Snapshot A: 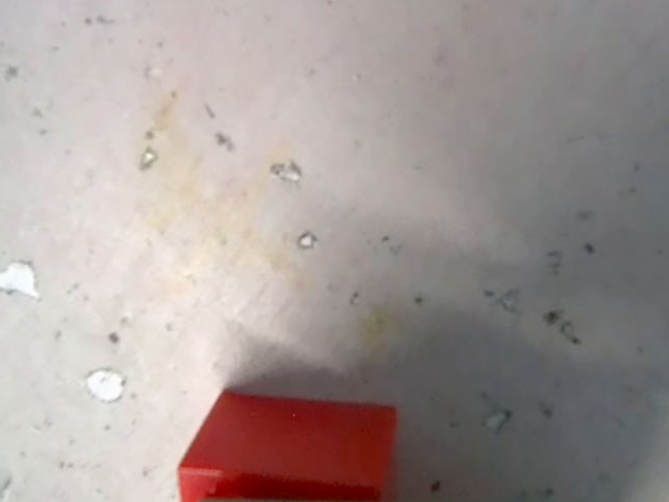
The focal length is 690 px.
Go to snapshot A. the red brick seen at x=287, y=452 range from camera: 0.115 m
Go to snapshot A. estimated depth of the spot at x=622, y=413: 0.116 m
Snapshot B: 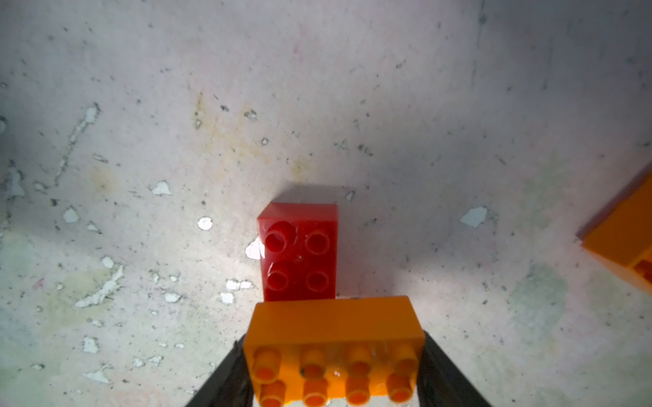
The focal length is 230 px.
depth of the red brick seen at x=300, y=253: 0.089 m
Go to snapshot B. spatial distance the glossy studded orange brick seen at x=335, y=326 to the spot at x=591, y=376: 0.178 m
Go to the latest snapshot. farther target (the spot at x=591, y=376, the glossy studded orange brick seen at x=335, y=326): the spot at x=591, y=376
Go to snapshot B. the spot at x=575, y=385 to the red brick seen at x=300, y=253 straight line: 0.194 m
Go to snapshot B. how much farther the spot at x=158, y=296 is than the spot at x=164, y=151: 0.022 m
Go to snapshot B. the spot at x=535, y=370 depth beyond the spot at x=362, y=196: 0.031 m
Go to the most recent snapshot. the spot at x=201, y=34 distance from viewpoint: 0.089 m
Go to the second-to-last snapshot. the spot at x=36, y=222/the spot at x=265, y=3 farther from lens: the spot at x=36, y=222
